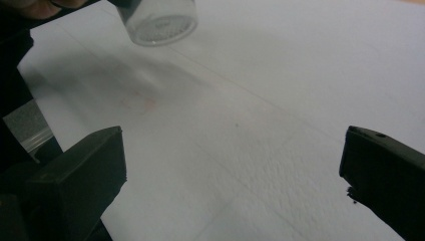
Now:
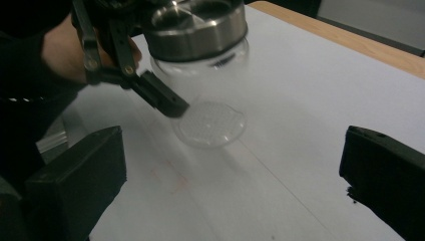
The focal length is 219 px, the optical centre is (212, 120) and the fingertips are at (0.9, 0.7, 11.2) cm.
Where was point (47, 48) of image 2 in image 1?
out of view
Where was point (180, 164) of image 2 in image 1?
[148, 91]
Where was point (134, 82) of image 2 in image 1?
out of view
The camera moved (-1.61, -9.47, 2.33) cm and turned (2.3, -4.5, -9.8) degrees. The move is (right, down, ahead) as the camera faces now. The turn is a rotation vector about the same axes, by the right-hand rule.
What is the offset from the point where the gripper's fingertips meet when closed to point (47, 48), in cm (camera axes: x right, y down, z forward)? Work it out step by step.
Match in image 1: out of view, so can't triangulate
Estimated depth ≈ 20.6 cm
Right of the camera ≈ -15.7 cm
Down from the camera ≈ -6.8 cm
From the fingertips = (right, down, depth) − fingertips = (-15.7, -6.8, 20.6) − (0.9, 0.7, 11.2) = (-16.6, -7.5, 9.4) cm
If I closed now, would that point be between the fingertips? no
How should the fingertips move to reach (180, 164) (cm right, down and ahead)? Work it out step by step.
Match in image 1: (148, 91)
Lens distortion: small
Corrected for the turn = (148, 91) rotated by (-2.3, 4.5, 9.8) degrees = (171, 92)
Shift in y = 92 − 164 = -72 px
Pixels from centre = 92 − 120 = -28 px
Depth = (focal length × move down − pixels from centre × move ahead) ÷ shift = (219 × (-9.47) − (-28) × 2.33) ÷ (-72) = (-2073.93 − (-65.24)) ÷ (-72) = -2008.69 ÷ (-72) = 27.9 cm
Right of the camera = (x − centre x) × depth ÷ focal length = (180 − 212) × 27.9 ÷ 219 = -4.1 cm
Down from the camera = (y − centre y) × depth ÷ focal length = (164 − 120) × 27.9 ÷ 219 = 5.6 cm
From the fingertips = (right, down, depth) − fingertips = (-4.1, 5.6, 27.9) − (0.9, 0.7, 11.2) = (-5.0, 4.9, 16.7) cm
If I closed now, would that point be between the fingertips? no
